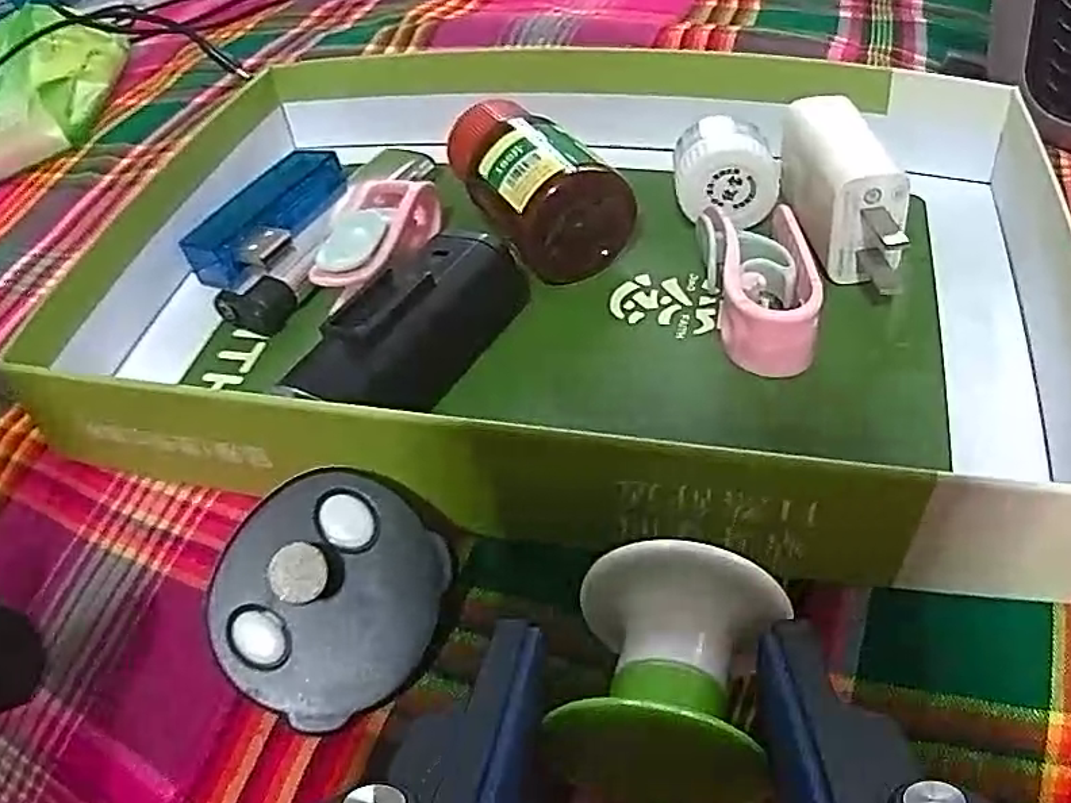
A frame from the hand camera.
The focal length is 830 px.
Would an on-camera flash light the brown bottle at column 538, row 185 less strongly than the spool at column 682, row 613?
Yes.
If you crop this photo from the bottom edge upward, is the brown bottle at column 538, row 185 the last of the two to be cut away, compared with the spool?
Yes.
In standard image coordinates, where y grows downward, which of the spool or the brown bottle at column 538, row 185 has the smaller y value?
The brown bottle.
